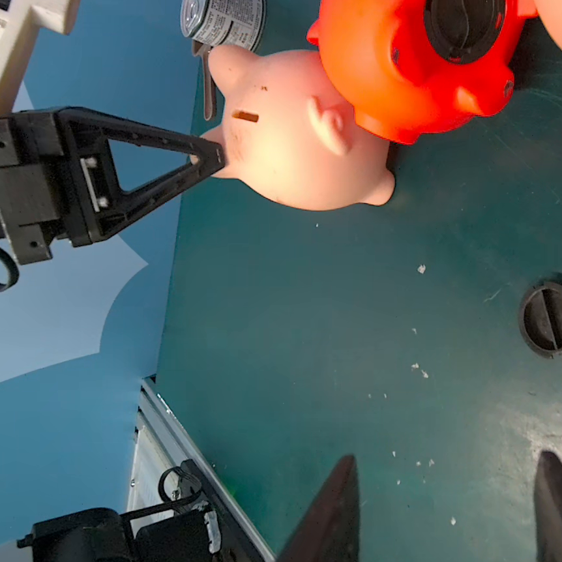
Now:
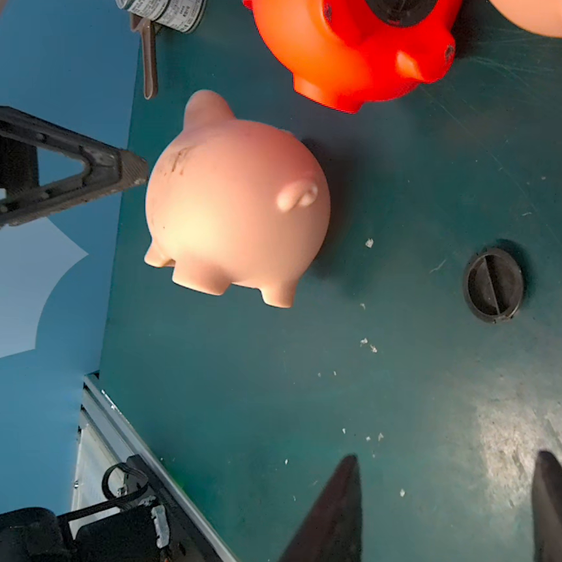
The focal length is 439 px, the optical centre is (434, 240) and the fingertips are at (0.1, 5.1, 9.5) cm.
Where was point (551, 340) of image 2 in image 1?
out of view
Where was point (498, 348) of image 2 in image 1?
[554, 383]
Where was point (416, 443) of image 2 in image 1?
[467, 472]
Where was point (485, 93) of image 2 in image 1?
[542, 125]
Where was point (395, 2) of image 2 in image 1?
[456, 40]
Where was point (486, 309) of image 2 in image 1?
[543, 343]
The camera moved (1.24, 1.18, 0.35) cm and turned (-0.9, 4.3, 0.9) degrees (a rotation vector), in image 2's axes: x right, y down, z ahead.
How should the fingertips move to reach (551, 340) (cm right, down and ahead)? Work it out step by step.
In image 1: out of view, so can't triangulate
Depth by eye: about 20.8 cm
Right of the camera: about 5.6 cm
Down from the camera: about 4.4 cm
Offset = (right, down, depth) - fingertips = (5.6, 4.4, 20.8) - (0.1, 5.1, 9.5) = (5.5, -0.7, 11.3) cm
Between the fingers? no
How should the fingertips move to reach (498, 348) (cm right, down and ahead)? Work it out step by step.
In image 1: (554, 383)
Lens distortion: small
Corrected for the turn = (554, 383) rotated by (0.9, -4.3, -0.9) degrees = (521, 371)
Disparity in x = 521 - 498 = 23 px
Pixels from centre = 521 - 434 = 87 px
Depth = (focal length * move right - pixels from centre * move ahead) / disparity = (439 * 1.24 - 87 * 0.35) / 23 = (544.36 - 30.45) / 23 = 513.91 / 23 = 22.3 cm
Right of the camera: about 3.2 cm
Down from the camera: about 5.1 cm
Offset = (right, down, depth) - fingertips = (3.2, 5.1, 22.3) - (0.1, 5.1, 9.5) = (3.1, 0.0, 12.8) cm
Between the fingers? no
